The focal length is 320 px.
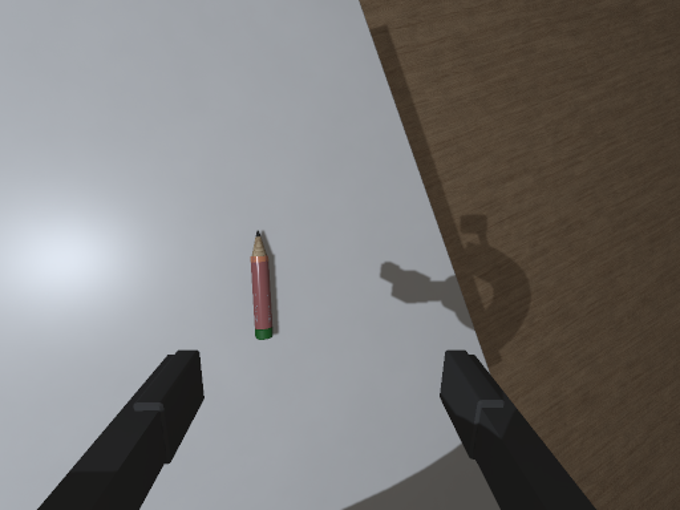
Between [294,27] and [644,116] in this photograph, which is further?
[644,116]

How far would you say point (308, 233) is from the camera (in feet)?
1.043

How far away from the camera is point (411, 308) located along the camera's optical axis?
1.150 feet

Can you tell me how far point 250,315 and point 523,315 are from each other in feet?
4.497

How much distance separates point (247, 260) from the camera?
30.3 centimetres

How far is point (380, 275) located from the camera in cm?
34.0

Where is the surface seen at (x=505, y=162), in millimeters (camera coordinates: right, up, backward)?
(671, 375, -1304)

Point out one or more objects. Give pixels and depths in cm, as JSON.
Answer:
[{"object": "marker", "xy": [260, 290], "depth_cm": 29.2}]

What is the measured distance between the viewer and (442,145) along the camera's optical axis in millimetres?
1227

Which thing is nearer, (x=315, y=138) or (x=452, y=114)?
(x=315, y=138)

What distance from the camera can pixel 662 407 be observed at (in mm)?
1598

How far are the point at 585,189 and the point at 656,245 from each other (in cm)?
52.4

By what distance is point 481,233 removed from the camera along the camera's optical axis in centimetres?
128.5

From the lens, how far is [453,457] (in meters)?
0.371

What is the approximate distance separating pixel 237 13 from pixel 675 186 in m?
2.156

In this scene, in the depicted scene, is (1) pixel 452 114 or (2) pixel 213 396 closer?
(2) pixel 213 396

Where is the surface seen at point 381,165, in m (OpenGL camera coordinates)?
(0.044, 0.094, -0.336)

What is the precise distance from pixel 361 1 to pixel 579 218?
125.3 cm
